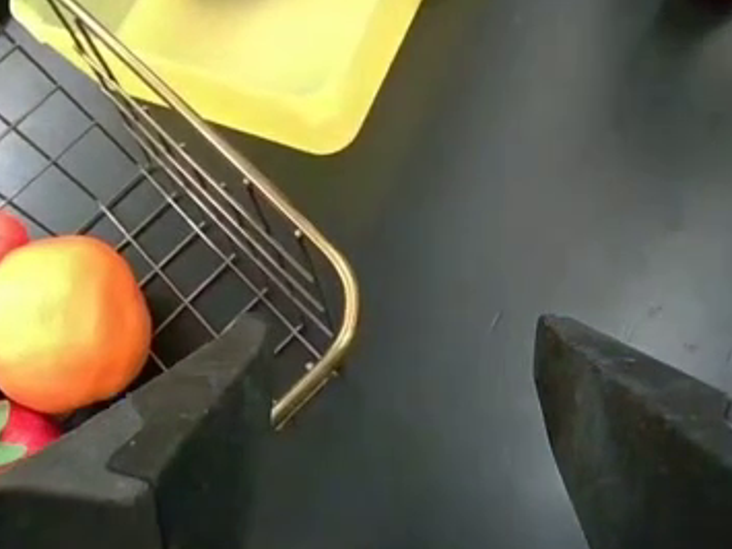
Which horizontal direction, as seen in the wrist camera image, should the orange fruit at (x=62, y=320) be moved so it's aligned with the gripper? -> right
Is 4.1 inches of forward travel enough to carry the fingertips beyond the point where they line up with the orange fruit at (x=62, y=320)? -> no
